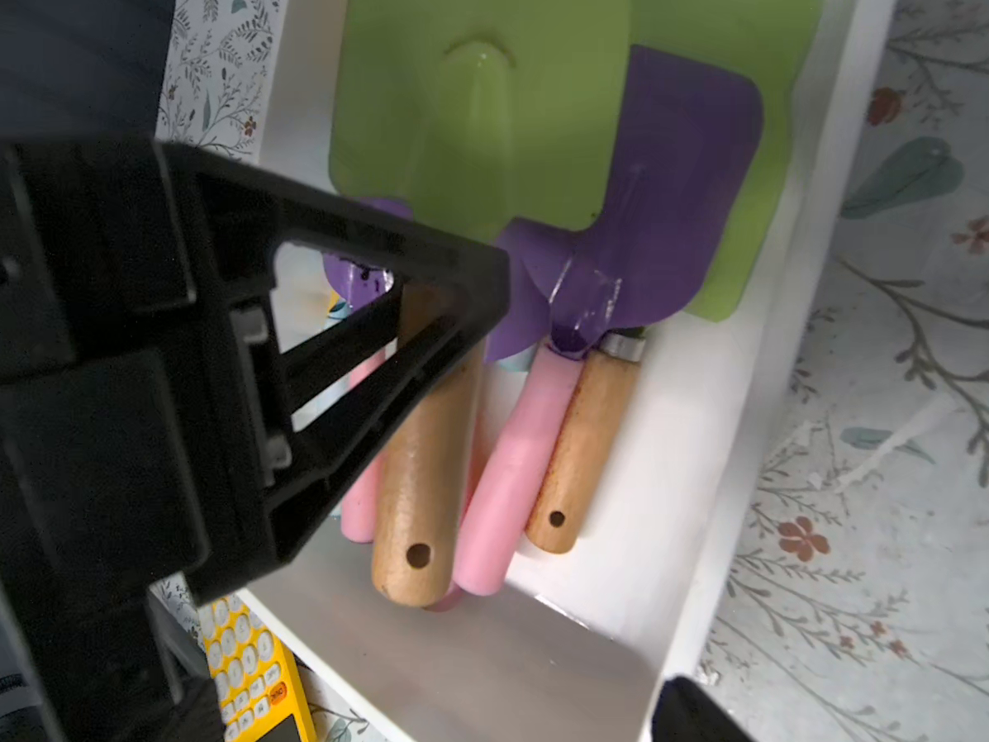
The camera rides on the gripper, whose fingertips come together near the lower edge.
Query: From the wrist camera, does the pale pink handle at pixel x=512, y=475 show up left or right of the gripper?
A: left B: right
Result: B
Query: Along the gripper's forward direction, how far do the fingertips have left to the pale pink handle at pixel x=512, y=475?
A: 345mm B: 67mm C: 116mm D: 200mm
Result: C
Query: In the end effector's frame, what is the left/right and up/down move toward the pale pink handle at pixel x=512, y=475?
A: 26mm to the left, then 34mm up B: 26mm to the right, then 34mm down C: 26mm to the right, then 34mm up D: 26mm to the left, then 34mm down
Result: B
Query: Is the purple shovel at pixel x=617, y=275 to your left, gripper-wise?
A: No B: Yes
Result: A
